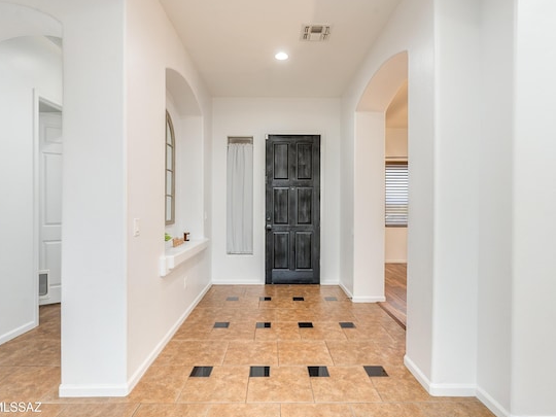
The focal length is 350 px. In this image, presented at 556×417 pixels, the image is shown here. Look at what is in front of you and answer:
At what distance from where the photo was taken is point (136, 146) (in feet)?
8.20

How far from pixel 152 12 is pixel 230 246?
3.60 meters

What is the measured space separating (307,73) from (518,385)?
154 inches

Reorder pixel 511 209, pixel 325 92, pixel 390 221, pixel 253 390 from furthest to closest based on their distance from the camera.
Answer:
pixel 390 221, pixel 325 92, pixel 253 390, pixel 511 209

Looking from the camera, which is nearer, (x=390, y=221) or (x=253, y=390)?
(x=253, y=390)

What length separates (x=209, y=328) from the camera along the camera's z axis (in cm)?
358

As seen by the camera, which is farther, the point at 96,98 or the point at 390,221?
the point at 390,221

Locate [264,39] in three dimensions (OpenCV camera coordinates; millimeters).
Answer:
(-142, -1744, 3635)

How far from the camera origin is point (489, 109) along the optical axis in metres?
2.15

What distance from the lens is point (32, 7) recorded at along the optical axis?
2298mm

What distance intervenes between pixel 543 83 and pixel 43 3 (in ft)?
10.0

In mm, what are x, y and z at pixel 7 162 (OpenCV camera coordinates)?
(-2480, -426, 3256)

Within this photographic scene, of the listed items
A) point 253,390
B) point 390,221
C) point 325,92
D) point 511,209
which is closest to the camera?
point 511,209

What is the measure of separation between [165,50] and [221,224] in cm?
302

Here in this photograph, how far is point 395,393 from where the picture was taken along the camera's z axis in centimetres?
232

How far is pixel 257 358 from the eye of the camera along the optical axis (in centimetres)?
286

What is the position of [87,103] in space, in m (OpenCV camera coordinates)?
(-1.23, -0.68, 2.28)

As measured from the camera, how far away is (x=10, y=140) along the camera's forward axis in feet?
10.8

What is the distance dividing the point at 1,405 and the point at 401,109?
6.51m

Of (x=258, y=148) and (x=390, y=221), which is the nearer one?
(x=258, y=148)

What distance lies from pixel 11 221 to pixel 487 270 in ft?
13.0

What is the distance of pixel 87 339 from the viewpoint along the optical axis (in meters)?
2.29

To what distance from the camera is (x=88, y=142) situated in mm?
2287
